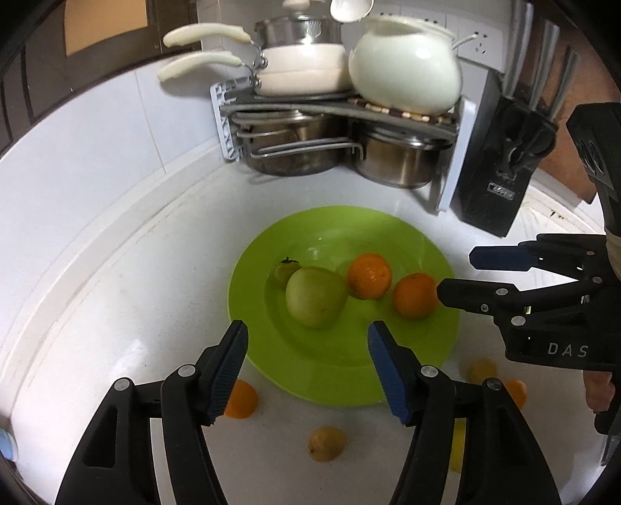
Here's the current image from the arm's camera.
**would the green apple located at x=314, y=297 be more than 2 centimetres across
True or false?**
True

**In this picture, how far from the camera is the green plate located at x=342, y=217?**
It's 278 millimetres away.

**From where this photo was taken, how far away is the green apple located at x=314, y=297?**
174 millimetres.

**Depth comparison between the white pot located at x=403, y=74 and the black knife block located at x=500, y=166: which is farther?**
The black knife block is more distant.

